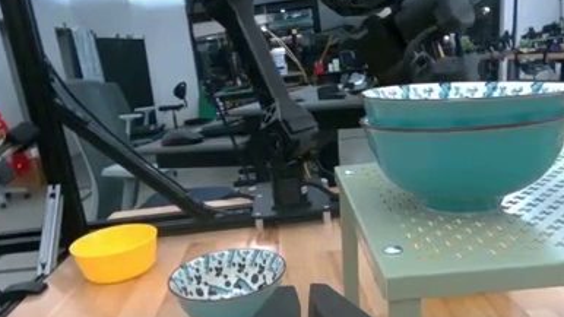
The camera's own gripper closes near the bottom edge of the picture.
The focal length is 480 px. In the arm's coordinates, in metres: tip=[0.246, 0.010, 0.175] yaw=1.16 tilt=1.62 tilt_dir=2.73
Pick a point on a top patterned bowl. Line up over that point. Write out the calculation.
Top patterned bowl: at (446, 105)
Going straight down, the gripper lands: below the image
Offset right in the image ≈ 0.084 m
Offset up in the image ≈ 0.140 m
Image right, in the arm's axes = (cos(yaw), sin(yaw)) = (cos(1.16), sin(1.16)) = (0.399, 0.917)
Image up, in the arm's axes = (-sin(yaw), cos(yaw)) = (-0.917, 0.399)
Move = offset right × image right + offset up × image up = 0.084 × (0.399, 0.917) + 0.140 × (-0.917, 0.399) = (-0.095, 0.133) m
Target = tip + move = (0.246, 0.010) + (-0.095, 0.133) = (0.151, 0.143) m
Length of the move = √((-0.095)² + 0.133²) = 0.163 m
Lined up before the move (within 0.02 m)? 0.163 ≥ 0.02, so no
